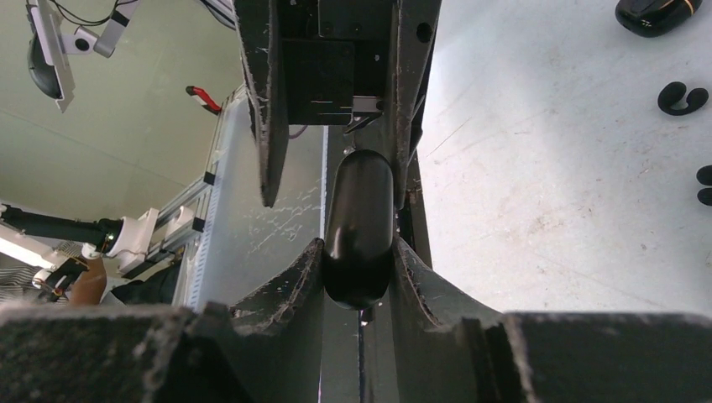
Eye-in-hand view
Q1. Can you tell how far the spot at (51, 386) is from the camera?
A1. 31 millimeters

Q2. Is the spot at (303, 247) less than 200 millimeters out from the lens?
A2. no

Q3. What distance is there between the spot at (485, 50) and the spot at (303, 247)?
A3. 342 millimeters

